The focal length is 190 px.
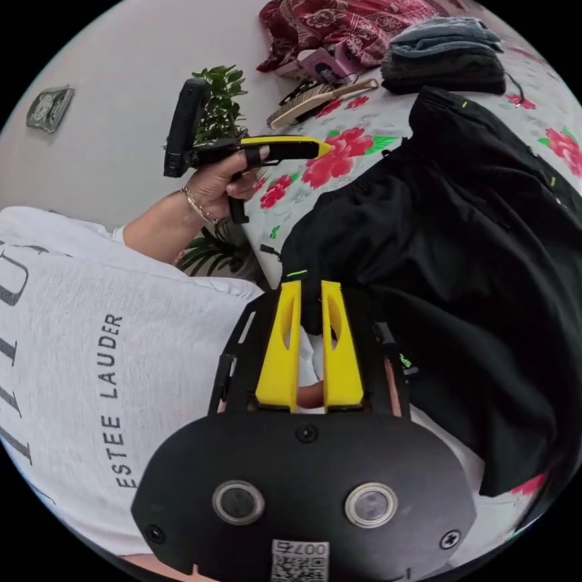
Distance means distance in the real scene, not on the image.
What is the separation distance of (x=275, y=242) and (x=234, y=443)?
1.312 ft

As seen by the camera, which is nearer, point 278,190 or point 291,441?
point 291,441

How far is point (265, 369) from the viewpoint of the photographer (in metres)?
0.07

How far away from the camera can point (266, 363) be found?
72 millimetres

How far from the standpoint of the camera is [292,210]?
408 mm

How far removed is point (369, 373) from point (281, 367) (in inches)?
1.36

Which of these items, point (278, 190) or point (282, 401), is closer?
point (282, 401)

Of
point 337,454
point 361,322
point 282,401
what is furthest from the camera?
point 361,322

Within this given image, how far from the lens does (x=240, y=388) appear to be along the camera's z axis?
0.06m

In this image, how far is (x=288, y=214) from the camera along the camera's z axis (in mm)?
412

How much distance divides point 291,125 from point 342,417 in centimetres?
95.8

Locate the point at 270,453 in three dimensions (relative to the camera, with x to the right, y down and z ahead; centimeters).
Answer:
(-0.6, 4.5, 4.0)

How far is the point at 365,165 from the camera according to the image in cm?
30.1

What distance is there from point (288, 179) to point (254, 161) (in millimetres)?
337

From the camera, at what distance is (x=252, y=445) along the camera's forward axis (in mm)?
42

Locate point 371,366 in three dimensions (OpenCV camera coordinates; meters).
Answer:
(0.032, 0.030, 0.066)

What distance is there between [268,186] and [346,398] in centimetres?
63.1

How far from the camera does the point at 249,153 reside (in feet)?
0.60

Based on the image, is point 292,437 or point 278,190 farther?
point 278,190

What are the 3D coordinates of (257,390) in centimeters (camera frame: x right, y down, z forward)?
(-1.3, 3.7, 6.3)

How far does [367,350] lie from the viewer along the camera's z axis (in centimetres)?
7.3

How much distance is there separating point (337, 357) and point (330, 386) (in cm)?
1.3

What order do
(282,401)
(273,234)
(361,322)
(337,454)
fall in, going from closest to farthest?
(337,454), (282,401), (361,322), (273,234)
